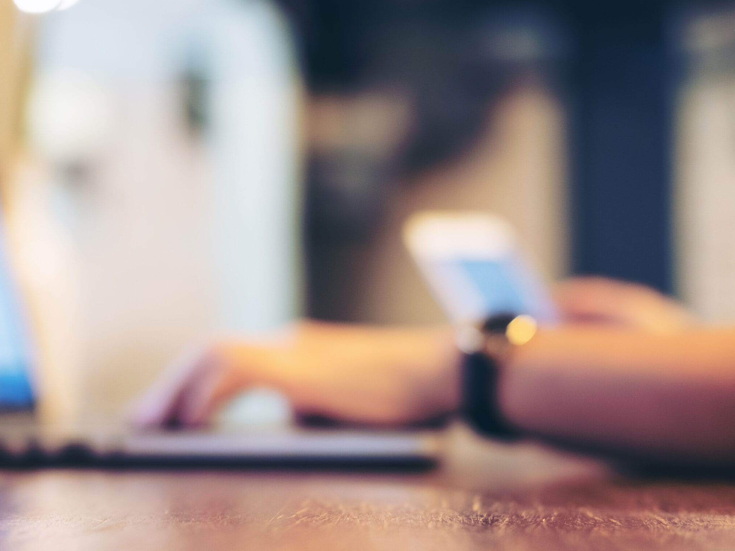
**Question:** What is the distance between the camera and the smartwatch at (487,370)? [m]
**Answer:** approximately 0.414 m

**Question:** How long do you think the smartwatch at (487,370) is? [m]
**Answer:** approximately 0.058 m

